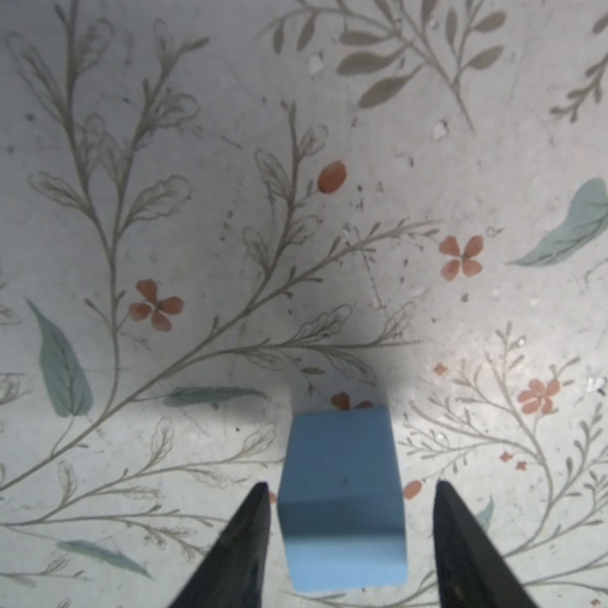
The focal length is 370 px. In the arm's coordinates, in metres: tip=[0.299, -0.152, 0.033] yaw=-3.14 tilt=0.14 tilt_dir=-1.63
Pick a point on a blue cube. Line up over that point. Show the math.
Blue cube: at (342, 499)
Where the gripper would land: (347, 506)
Offset right in the picture ≈ -0.001 m
Offset up in the picture ≈ 0.009 m
Picture right, in the arm's axes = (cos(yaw), sin(yaw)) = (cos(-3.14), sin(-3.14)) = (-1.000, -0.002)
Picture up, in the arm's axes = (-sin(yaw), cos(yaw)) = (0.002, -1.000)
Move = offset right * picture right + offset up * picture up = -0.001 * (-1.000, -0.002) + 0.009 * (0.002, -1.000) = (0.001, -0.009) m
New position = tip + move = (0.299, -0.152) + (0.001, -0.009) = (0.300, -0.161) m
Distance to move = sqrt(0.001^2 + (-0.009)^2) = 0.009 m
Lined up to begin with (within 0.02 m)? 0.009 < 0.02, so yes
